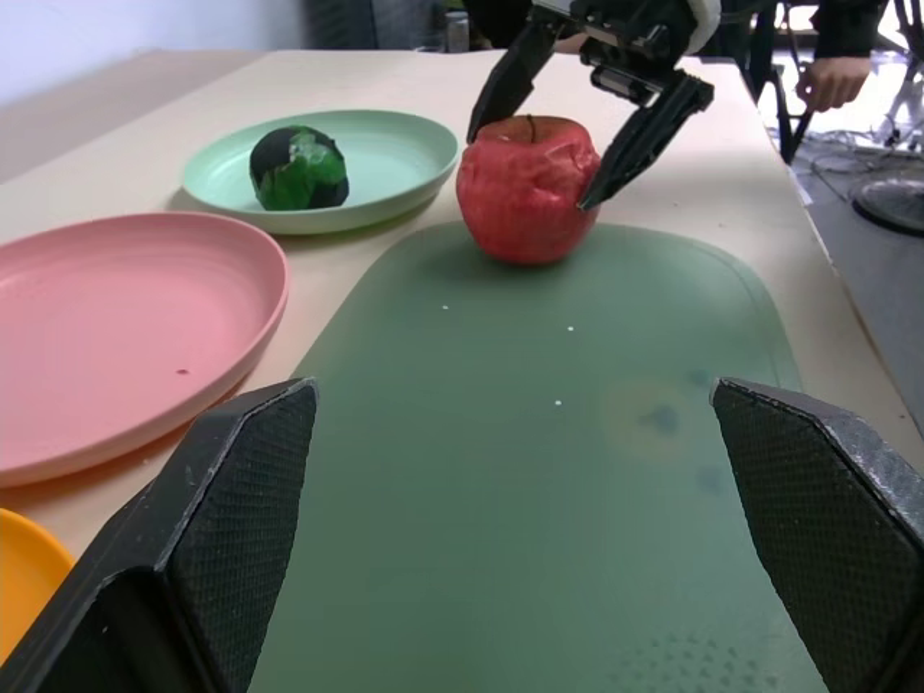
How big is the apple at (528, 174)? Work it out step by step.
Actual span ≈ 7.6 cm
Edge pixels: (525, 263), (530, 116)
Apparent span = √((530 - 525)² + (263 - 116)²) = 147 px
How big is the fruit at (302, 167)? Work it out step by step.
Actual span ≈ 5.6 cm
Edge pixels: (250, 171), (343, 165)
Apparent span = √((343 - 250)² + (171 - 165)²) = 93 px
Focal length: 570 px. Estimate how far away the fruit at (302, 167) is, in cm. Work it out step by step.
Distance from the camera = focal length · actual span / apparent span = 570 · 5.6 / 93 = 34.3 cm
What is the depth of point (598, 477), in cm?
20.0
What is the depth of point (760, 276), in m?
0.300
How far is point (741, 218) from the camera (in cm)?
35.2
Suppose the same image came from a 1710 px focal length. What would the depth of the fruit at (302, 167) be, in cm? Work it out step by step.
Distance from the camera = focal length · actual span / apparent span = 1710 · 5.6 / 93 = 103.0 cm
